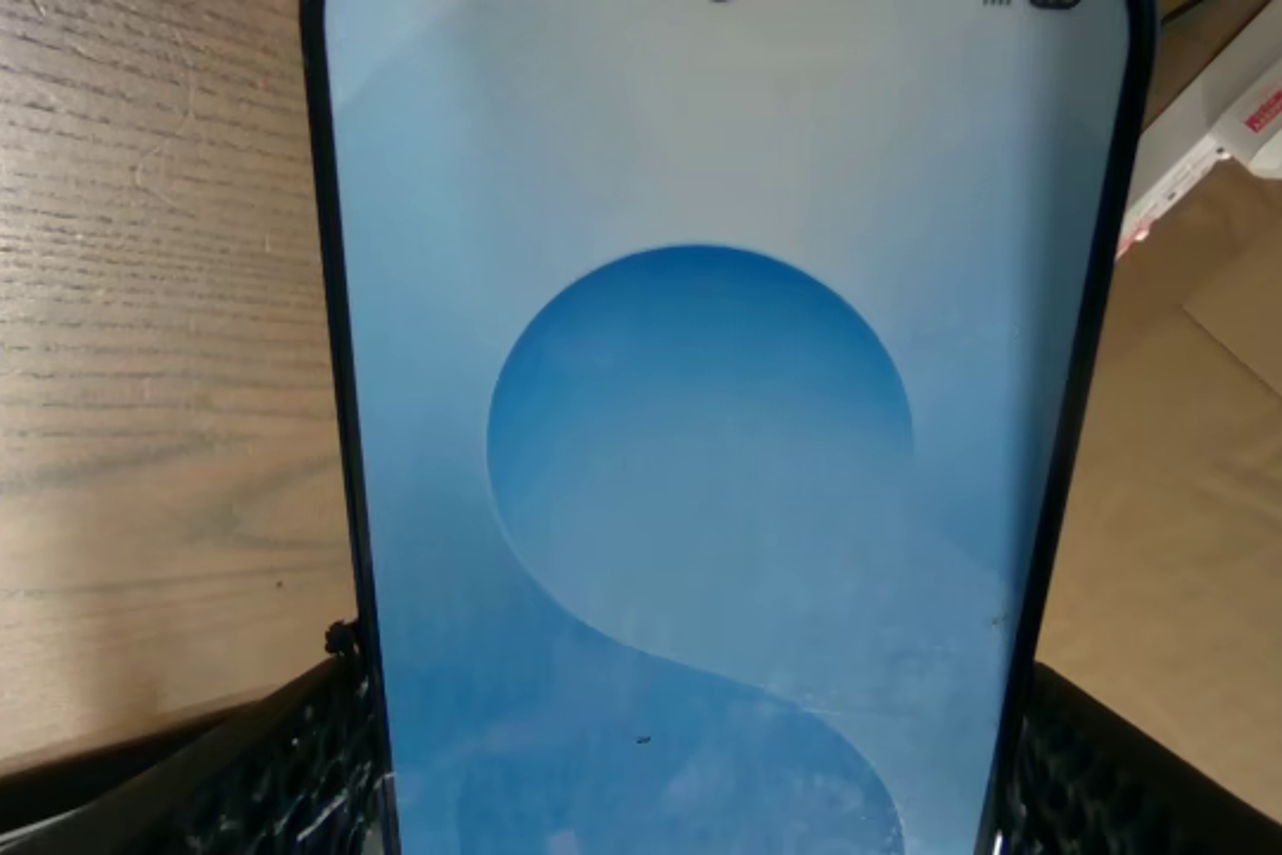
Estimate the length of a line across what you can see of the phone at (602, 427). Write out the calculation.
Physical size ≈ 7.4 cm
Opposite edges: (343, 427), (1076, 427)
Size in pixels = 1076 - 343 = 733 px
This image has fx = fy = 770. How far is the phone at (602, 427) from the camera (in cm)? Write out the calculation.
Depth = focal length · physical size / size in pixels = 770 · 7.4 / 733 = 7.8 cm
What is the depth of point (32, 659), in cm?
24.7
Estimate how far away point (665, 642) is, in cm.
8.4
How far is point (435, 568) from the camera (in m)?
0.08
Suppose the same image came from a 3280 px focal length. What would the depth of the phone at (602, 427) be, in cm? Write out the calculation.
Depth = focal length · physical size / size in pixels = 3280 · 7.4 / 733 = 33.1 cm
